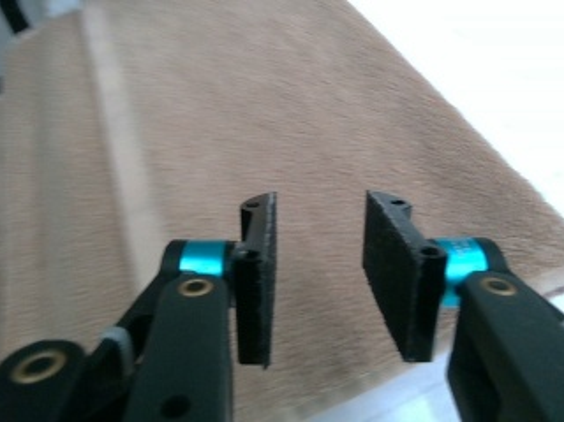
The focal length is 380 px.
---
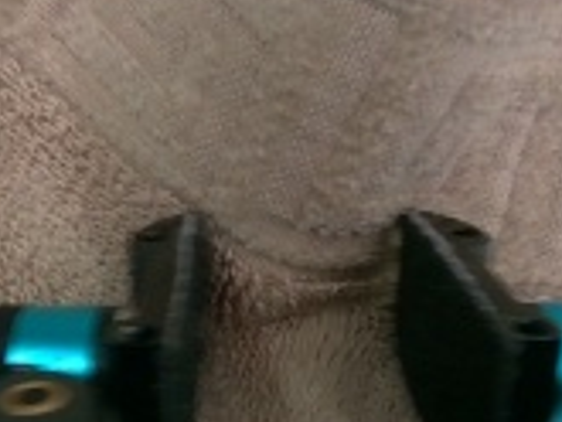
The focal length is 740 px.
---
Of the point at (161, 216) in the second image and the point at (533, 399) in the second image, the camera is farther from the point at (161, 216) in the second image.
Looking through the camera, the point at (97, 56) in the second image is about 11.3 cm away.
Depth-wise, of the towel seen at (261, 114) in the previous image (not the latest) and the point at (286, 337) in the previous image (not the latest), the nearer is the point at (286, 337) in the previous image (not the latest).
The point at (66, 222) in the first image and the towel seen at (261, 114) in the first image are 12.5 cm apart.
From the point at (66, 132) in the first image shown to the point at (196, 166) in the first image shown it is 9.2 cm.
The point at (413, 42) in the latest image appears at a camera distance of 10.5 cm.
